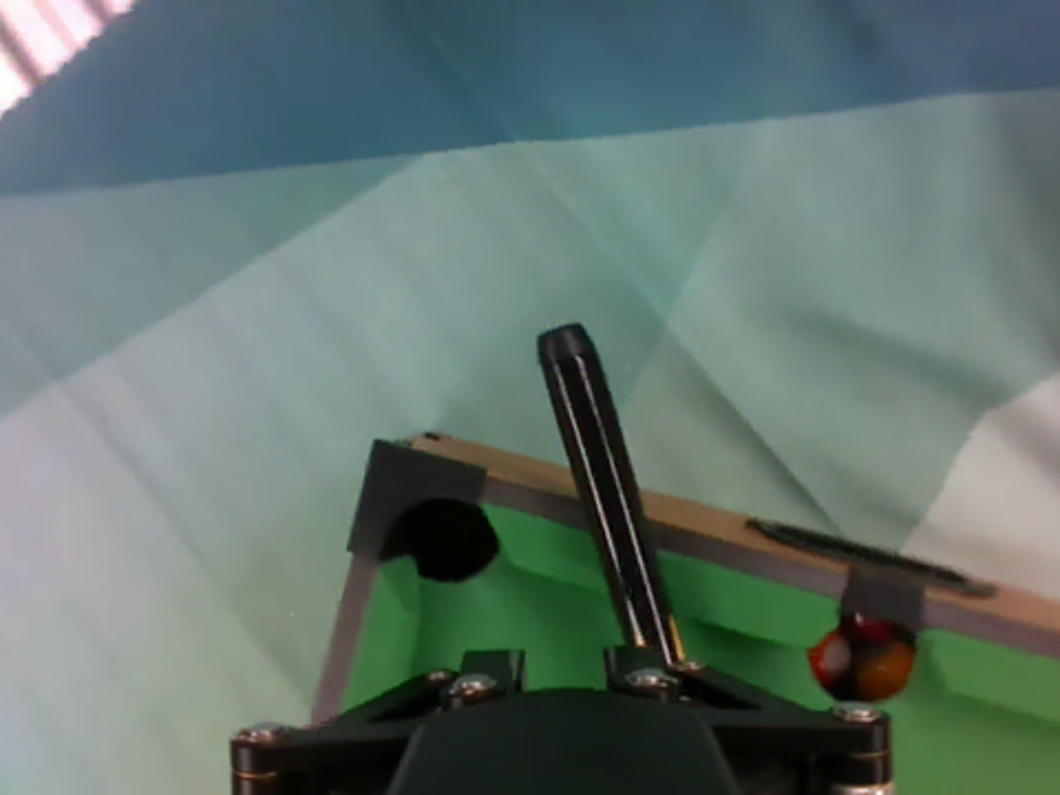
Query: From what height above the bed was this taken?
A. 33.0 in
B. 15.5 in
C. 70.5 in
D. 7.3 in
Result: B.
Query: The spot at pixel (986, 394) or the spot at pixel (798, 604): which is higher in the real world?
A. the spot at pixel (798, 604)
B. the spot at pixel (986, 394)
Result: A.
